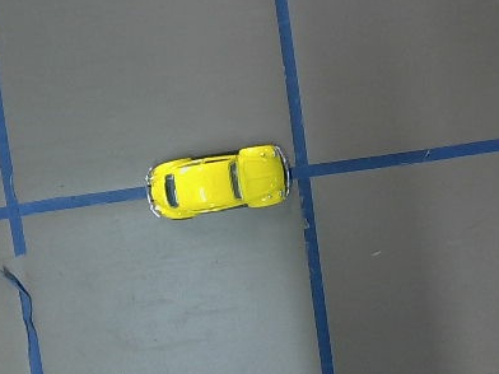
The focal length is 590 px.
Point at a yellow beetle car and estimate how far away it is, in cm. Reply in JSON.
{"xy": [187, 187], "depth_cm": 44.4}
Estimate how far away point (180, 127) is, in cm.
48.0
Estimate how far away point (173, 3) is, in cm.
47.4
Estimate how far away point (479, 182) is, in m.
0.47
